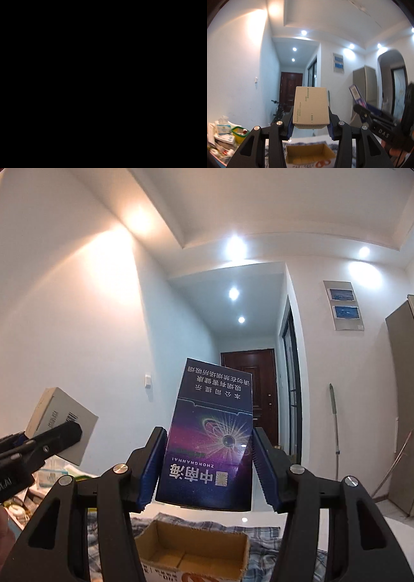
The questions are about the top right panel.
- camera range to the open cardboard box at (309, 155): 0.32 m
- straight-line distance the beige skin-cream box at (310, 108) to the open cardboard box at (309, 155): 0.42 m
- camera-to-carton at (357, 97) distance: 0.16 m
- the beige skin-cream box at (310, 108) depth estimate: 0.09 m
- pixel (358, 33) camera distance: 1.45 m
- lens-to-pixel (348, 105) distance: 1.81 m
